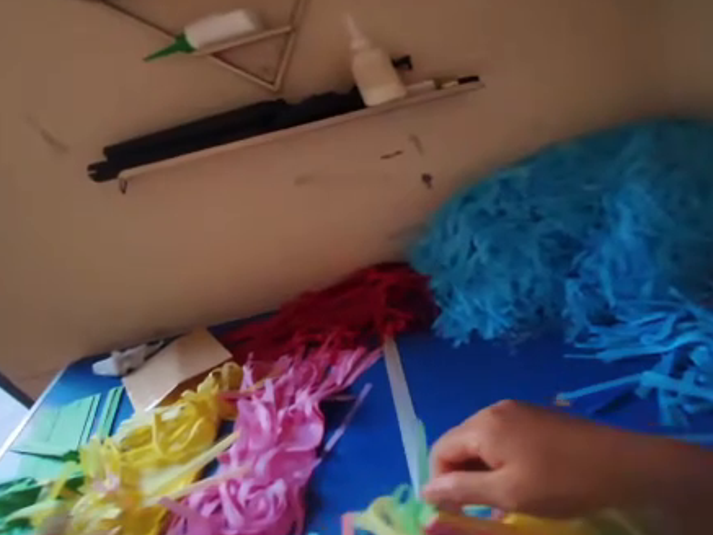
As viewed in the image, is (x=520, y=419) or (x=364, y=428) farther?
(x=364, y=428)

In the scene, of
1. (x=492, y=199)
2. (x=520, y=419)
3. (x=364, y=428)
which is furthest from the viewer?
(x=492, y=199)

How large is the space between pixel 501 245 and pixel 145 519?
58.6 centimetres

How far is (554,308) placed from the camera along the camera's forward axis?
69.9 cm

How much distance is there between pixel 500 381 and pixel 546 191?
0.344 metres

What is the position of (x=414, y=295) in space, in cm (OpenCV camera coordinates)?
(9.1, 5.5, 79.9)

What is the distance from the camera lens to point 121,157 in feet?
2.415

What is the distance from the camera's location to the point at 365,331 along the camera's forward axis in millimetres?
818

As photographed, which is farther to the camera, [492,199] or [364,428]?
[492,199]

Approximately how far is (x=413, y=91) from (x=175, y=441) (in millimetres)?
698

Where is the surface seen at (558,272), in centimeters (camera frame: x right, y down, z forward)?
(28.1, 0.9, 69.7)

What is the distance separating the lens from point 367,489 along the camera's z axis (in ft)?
1.878

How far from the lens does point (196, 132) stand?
0.705m

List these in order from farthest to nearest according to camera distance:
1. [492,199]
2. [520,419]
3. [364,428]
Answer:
[492,199] > [364,428] > [520,419]

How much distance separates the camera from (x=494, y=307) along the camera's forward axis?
0.715 m

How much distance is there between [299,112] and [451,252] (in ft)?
1.131

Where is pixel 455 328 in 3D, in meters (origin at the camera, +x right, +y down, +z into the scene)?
(0.145, 0.115, 0.748)

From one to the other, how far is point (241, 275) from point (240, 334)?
0.266m

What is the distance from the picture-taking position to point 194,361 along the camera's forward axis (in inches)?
33.90

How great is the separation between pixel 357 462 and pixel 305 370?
0.696 ft

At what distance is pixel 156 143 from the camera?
727 mm

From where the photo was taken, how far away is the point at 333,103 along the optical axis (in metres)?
0.686
